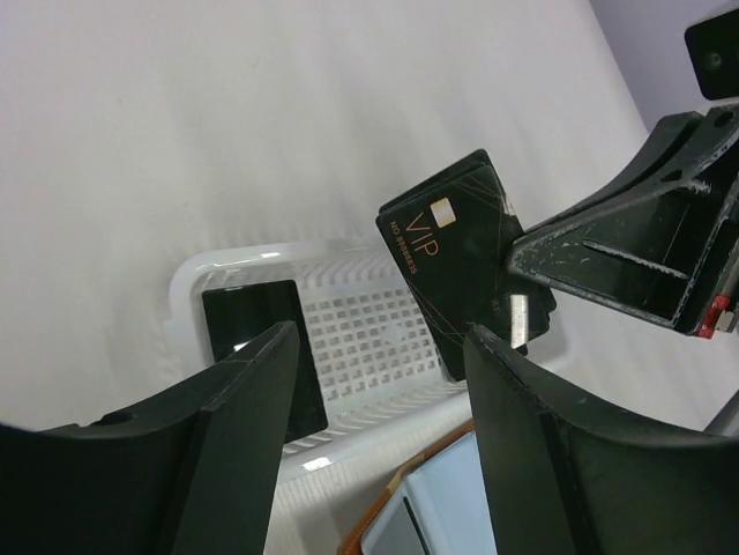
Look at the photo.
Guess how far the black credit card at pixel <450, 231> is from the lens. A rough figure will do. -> 20 cm
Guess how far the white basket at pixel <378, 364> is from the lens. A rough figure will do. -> 28 cm
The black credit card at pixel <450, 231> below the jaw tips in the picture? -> No
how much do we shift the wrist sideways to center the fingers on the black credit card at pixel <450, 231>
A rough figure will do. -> Right by 3 cm
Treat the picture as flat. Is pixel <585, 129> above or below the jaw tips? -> Above
